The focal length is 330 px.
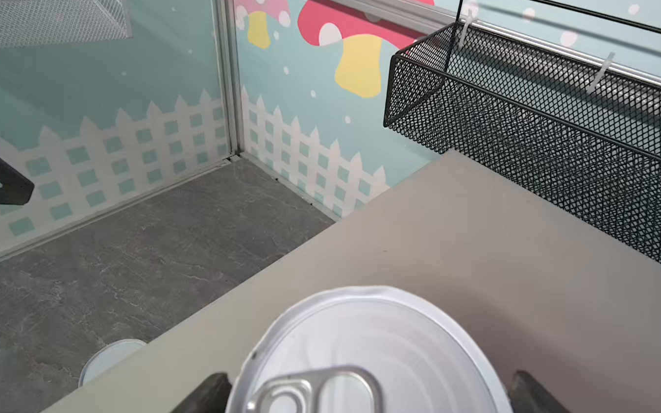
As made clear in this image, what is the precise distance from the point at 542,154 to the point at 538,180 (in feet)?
0.085

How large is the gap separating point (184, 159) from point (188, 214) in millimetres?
206

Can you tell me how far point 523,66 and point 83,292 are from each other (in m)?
0.719

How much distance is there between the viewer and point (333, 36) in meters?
0.606

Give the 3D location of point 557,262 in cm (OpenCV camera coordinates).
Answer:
(15.8, 3.7, 21.1)

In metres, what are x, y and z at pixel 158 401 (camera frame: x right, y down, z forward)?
(-0.068, 0.073, 0.141)

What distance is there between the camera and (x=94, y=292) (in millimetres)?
579

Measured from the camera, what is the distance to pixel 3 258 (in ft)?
2.033

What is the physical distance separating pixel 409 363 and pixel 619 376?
0.523 feet

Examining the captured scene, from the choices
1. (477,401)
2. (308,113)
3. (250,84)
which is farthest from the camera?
(250,84)

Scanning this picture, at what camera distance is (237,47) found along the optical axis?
2.621 ft

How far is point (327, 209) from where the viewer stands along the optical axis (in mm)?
803

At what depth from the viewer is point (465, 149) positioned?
1.075ft

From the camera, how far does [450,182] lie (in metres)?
0.272

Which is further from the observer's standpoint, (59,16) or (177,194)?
(177,194)

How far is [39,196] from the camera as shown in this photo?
688mm

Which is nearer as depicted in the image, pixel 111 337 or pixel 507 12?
pixel 507 12

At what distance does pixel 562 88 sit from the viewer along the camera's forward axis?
361mm

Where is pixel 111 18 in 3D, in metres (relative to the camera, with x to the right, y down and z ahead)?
(-0.302, -0.246, 0.504)

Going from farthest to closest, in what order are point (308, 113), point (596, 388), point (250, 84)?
point (250, 84)
point (308, 113)
point (596, 388)

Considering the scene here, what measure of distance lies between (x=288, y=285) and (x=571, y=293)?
6.94 inches

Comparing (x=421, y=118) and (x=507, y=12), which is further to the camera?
(x=507, y=12)

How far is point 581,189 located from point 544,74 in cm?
17.4
